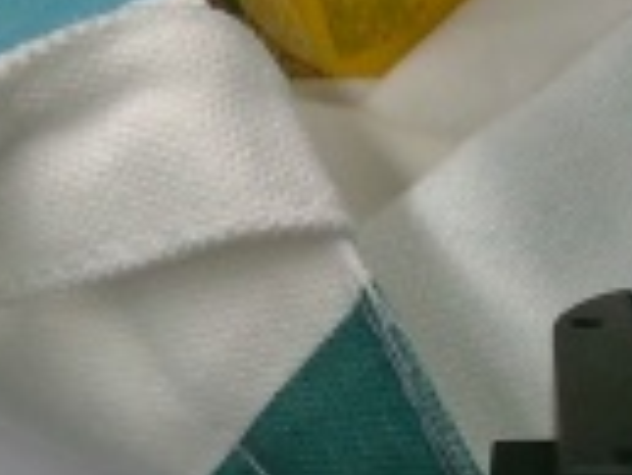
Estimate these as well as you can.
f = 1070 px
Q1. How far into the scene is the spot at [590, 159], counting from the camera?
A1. approximately 15.5 cm

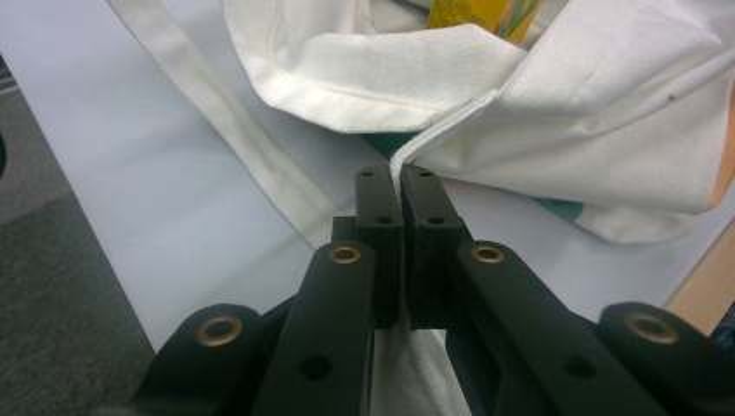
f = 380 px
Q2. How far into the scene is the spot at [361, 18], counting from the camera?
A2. approximately 23.1 cm

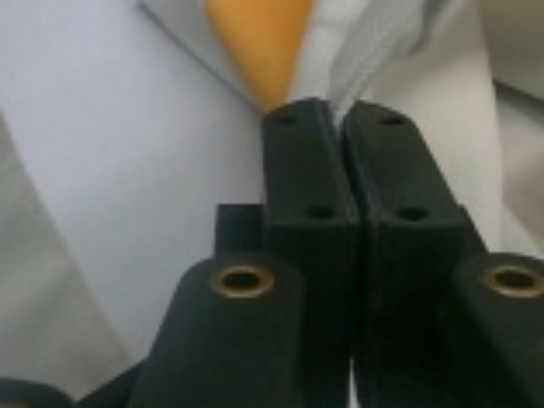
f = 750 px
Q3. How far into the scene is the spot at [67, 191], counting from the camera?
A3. approximately 22.1 cm

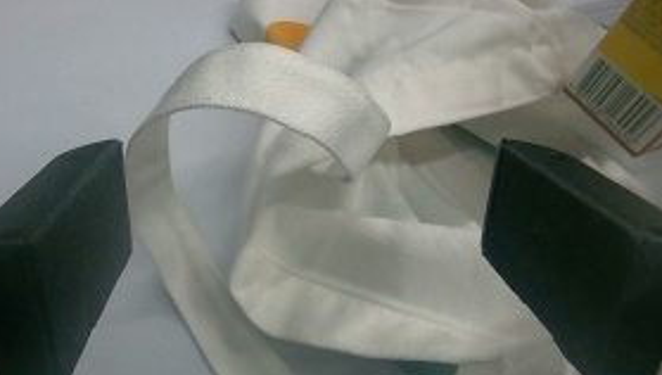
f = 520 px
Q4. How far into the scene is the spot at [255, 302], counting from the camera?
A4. approximately 19.0 cm

